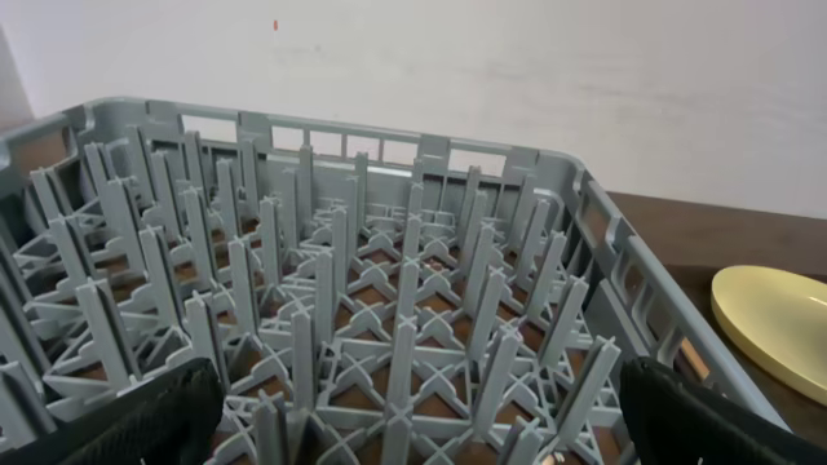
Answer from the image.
[request] Quick one: lateral offset from the jaws to the grey dish rack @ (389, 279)?
[reply] Left by 2.4 cm.
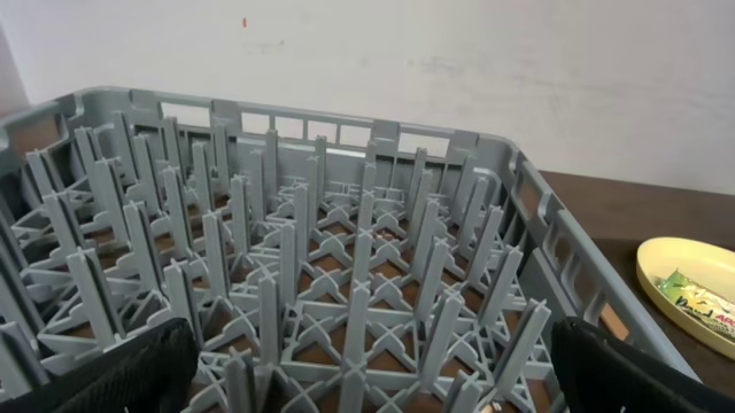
[request] Quick one: lateral offset from the jaws to the grey dish rack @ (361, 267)?
[reply] Left by 0.6 cm.
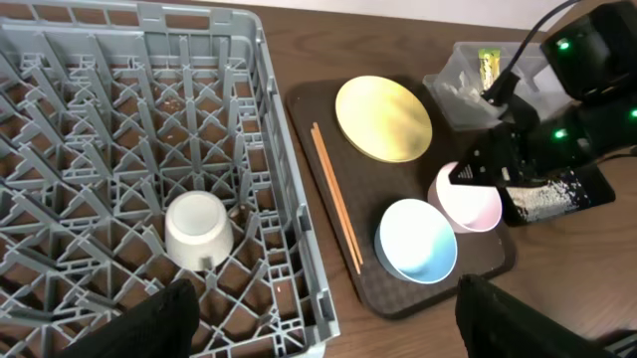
[request] Quick one: lateral offset from the jaws to the light blue bowl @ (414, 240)?
[reply] Right by 14.4 cm.
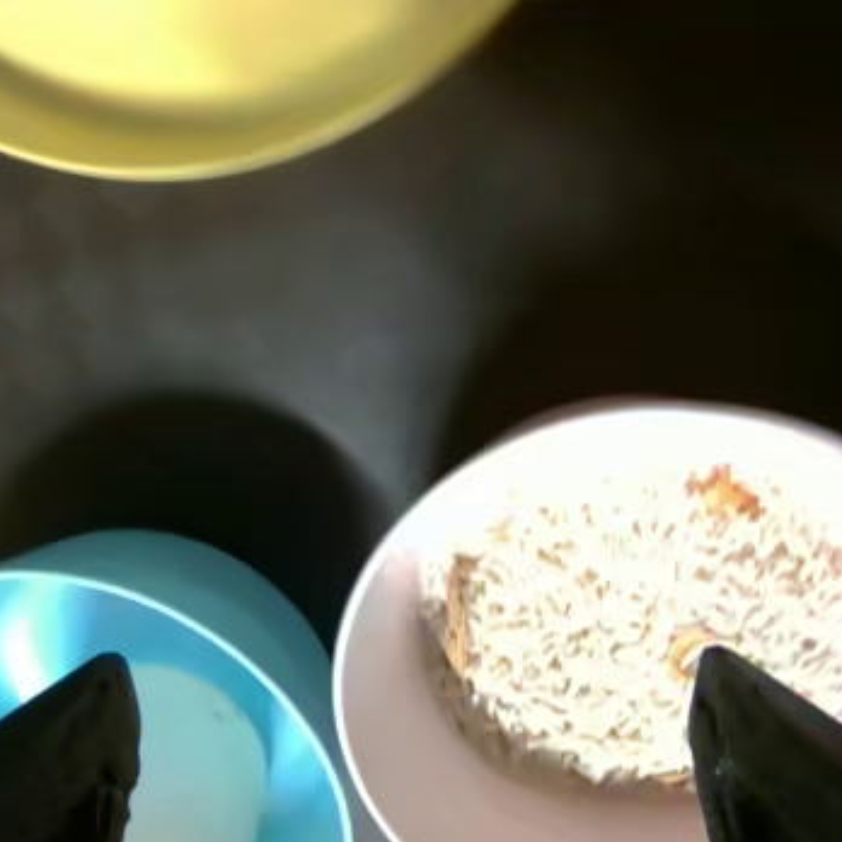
[request] Quick one: lateral offset from the jaws to the yellow plate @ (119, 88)?
[reply] Left by 6.1 cm.
